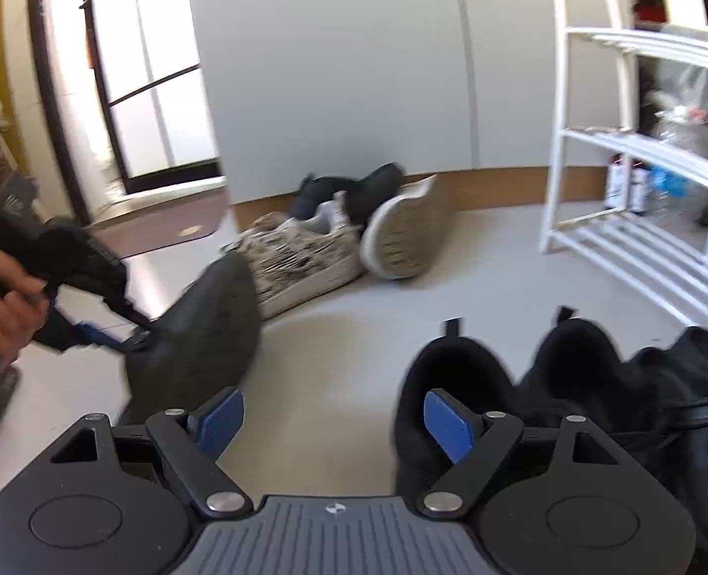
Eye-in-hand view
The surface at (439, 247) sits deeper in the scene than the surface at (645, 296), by 197 mm.
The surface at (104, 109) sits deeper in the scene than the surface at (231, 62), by 591 mm.
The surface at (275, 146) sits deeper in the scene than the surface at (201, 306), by 286 mm.
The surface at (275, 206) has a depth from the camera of 706 mm.
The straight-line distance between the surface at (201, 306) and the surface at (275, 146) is 402 mm.
